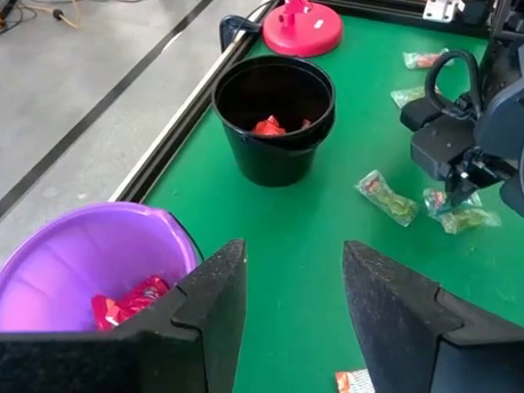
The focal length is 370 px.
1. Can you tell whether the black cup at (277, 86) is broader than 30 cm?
No.
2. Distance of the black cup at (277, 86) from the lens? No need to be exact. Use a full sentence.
The camera is separated from the black cup at (277, 86) by 51 cm.
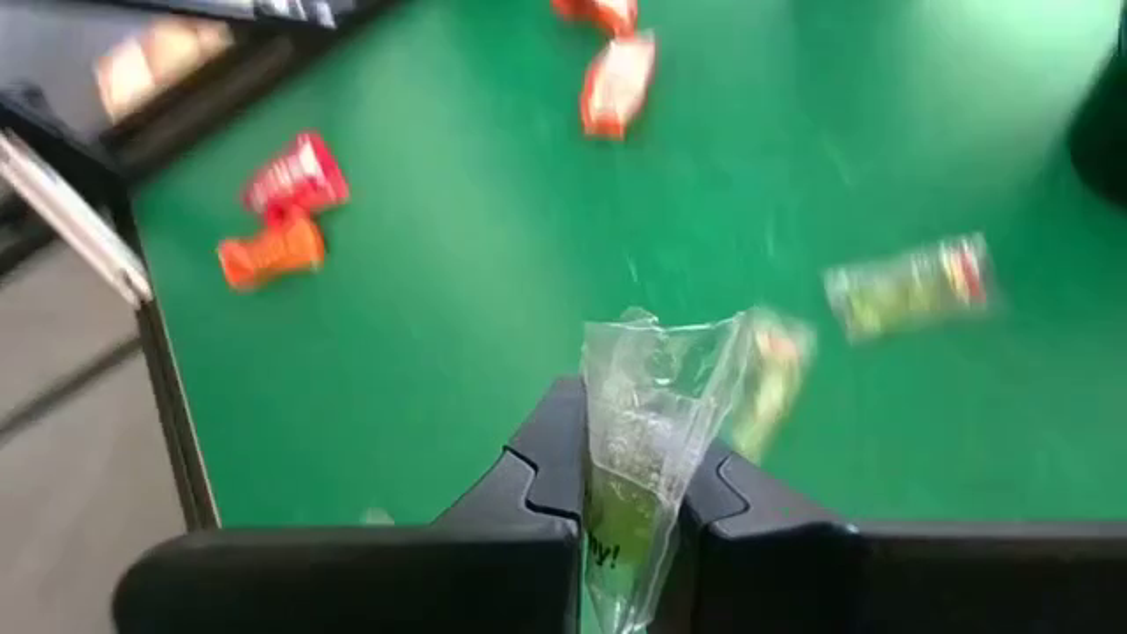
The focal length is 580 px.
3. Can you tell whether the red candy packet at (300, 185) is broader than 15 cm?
No.
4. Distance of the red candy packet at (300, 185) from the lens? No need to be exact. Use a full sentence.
The camera is separated from the red candy packet at (300, 185) by 42 cm.
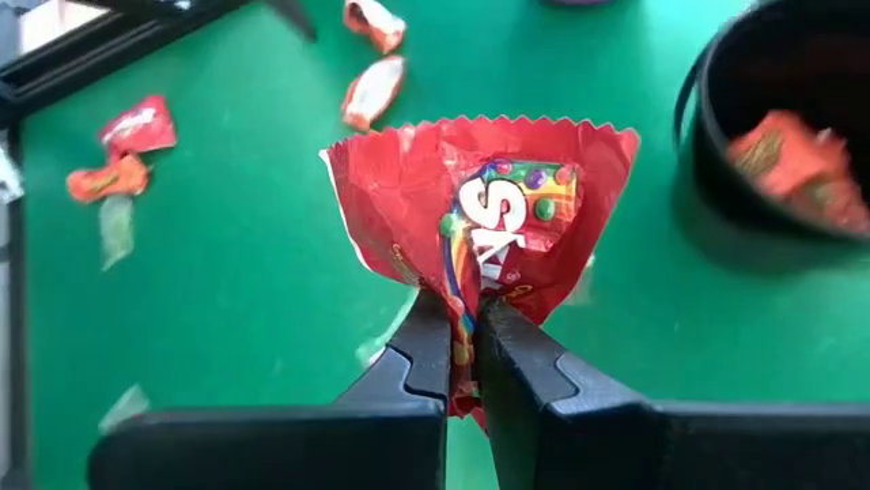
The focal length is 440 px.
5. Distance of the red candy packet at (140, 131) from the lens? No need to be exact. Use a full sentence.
The camera is separated from the red candy packet at (140, 131) by 43 cm.
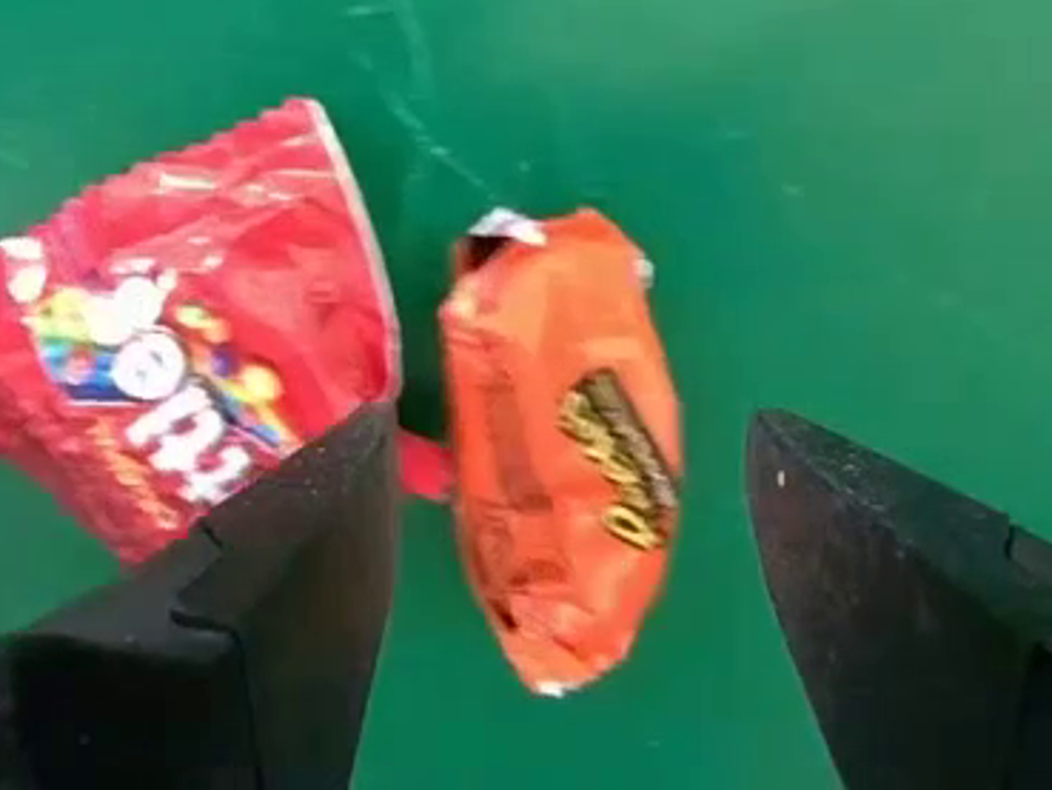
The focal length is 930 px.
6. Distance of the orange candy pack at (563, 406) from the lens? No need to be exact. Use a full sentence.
The camera is separated from the orange candy pack at (563, 406) by 13 cm.
